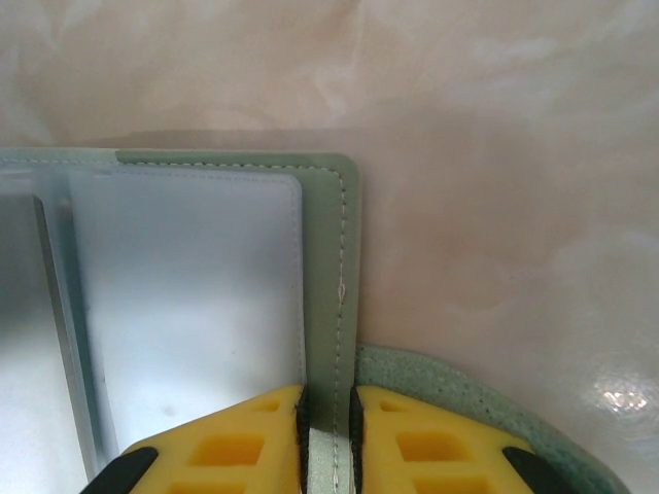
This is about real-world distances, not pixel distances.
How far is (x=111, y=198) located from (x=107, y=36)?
3.8 cm

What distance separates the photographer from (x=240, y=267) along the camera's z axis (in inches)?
3.56

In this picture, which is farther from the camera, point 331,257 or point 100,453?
point 100,453

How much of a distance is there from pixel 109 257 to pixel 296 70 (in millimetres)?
65

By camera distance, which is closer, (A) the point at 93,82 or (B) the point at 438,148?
(B) the point at 438,148

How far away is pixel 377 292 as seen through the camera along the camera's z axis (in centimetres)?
8.7

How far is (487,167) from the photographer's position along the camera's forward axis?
0.07m

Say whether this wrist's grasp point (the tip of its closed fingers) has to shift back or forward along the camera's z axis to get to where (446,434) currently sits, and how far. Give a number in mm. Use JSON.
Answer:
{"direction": "back", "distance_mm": 24}

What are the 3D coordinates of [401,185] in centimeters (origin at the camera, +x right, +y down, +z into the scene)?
(1.4, -1.3, 8.0)

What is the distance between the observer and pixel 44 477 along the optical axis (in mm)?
125

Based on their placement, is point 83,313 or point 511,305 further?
point 83,313

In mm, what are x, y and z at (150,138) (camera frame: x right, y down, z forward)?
(-43, -27, 96)

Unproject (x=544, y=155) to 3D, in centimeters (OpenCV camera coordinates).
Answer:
(3.8, -1.7, 7.2)

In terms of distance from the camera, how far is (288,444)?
6.7 cm

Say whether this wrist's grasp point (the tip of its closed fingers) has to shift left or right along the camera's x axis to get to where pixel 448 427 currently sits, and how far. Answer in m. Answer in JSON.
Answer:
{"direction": "right", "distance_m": 0.020}

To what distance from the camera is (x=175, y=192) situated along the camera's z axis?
3.60 inches

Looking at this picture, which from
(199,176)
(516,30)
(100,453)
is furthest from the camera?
(100,453)

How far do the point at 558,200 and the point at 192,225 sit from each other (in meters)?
0.07

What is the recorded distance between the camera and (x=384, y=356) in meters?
0.09

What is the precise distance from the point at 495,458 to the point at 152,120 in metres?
0.10

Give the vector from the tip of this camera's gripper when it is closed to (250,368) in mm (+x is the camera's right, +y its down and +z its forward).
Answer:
(-19, -8, 2)

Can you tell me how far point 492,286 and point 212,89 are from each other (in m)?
0.07

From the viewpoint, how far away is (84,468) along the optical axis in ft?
0.40

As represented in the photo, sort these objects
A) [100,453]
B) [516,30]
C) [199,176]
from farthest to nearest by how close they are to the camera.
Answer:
[100,453] > [199,176] > [516,30]

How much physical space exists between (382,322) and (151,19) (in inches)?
3.33

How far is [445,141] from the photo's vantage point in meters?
0.08

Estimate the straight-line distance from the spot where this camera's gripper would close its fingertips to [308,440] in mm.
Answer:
11
